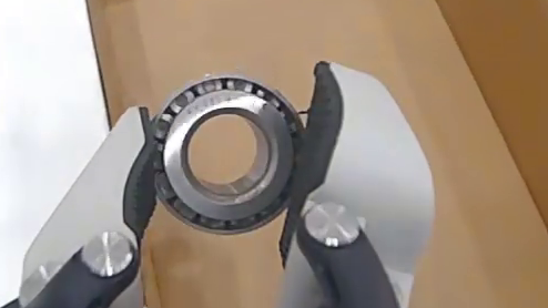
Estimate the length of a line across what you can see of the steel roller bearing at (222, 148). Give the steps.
True span ≈ 3.7 cm
Edges: (206, 229), (238, 75)
Apparent span = sqrt((238 - 206)^2 + (229 - 75)^2) = 157 px
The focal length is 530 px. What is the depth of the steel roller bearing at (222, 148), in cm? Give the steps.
Distance = focal length * true span / apparent span = 530 * 3.7 / 157 = 12.5 cm
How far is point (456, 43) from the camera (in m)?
0.30
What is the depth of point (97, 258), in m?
0.09
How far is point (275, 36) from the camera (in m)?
0.31
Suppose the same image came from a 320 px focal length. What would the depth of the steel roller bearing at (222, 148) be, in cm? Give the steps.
Distance = focal length * true span / apparent span = 320 * 3.7 / 157 = 7.5 cm
